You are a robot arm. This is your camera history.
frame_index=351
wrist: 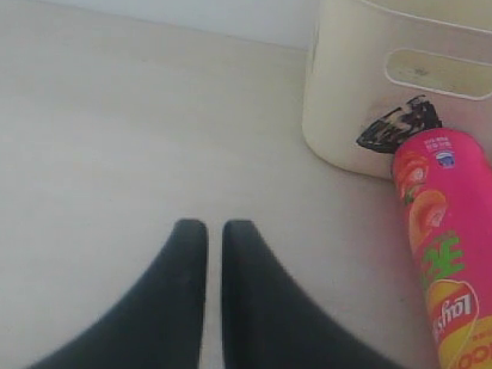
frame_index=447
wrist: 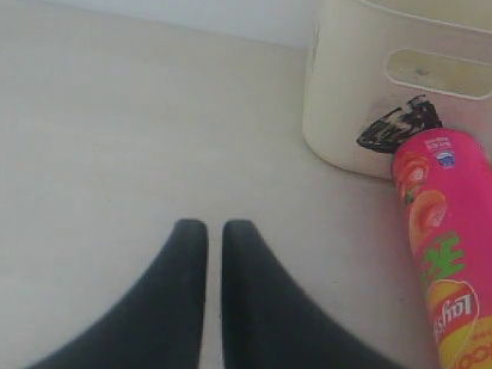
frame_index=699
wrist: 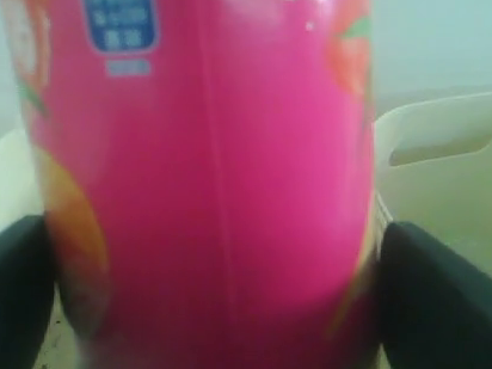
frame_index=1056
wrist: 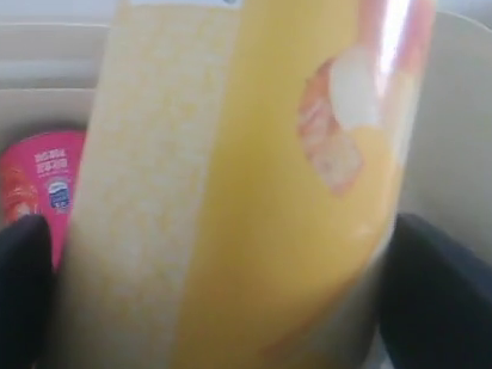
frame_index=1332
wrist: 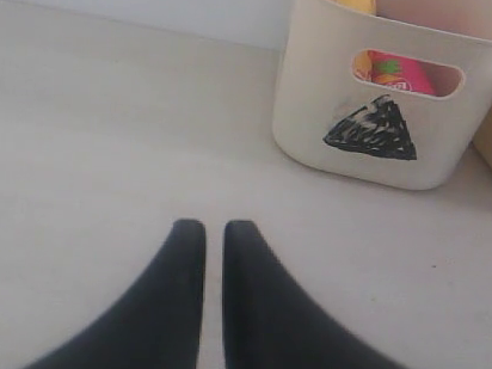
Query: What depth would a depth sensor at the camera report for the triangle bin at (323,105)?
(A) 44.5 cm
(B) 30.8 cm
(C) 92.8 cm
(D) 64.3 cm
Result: (A) 44.5 cm
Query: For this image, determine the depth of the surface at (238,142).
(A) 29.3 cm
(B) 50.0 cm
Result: (B) 50.0 cm
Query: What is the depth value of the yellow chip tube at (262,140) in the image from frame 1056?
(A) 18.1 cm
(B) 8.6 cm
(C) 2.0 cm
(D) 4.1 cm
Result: (B) 8.6 cm
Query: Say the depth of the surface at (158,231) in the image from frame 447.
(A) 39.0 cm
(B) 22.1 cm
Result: (A) 39.0 cm
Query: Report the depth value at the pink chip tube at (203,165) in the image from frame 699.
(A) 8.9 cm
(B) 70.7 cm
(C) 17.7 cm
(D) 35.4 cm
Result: (A) 8.9 cm
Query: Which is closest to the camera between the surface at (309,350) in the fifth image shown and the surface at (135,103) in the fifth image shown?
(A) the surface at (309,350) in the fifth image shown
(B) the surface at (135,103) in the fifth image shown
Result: (A) the surface at (309,350) in the fifth image shown
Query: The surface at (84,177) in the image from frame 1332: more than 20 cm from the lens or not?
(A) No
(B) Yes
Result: (B) Yes
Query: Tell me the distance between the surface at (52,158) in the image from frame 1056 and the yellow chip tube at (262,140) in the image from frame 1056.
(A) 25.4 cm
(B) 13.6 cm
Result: (A) 25.4 cm
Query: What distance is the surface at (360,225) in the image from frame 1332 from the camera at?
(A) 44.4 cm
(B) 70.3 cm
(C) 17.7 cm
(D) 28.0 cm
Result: (A) 44.4 cm
